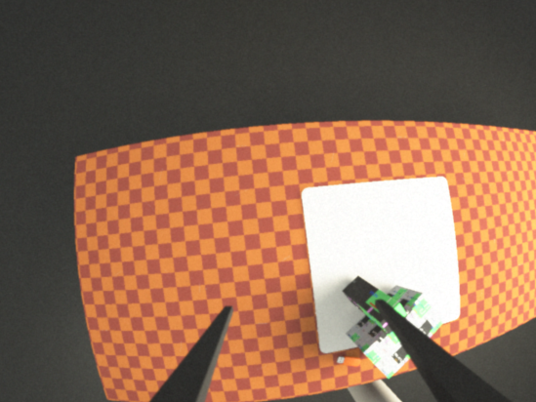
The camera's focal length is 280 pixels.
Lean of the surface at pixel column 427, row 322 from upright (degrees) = 90
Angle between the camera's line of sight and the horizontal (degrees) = 82
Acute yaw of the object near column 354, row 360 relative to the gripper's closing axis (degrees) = 16
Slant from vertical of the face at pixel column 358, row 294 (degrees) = 21
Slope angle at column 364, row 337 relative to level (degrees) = 90
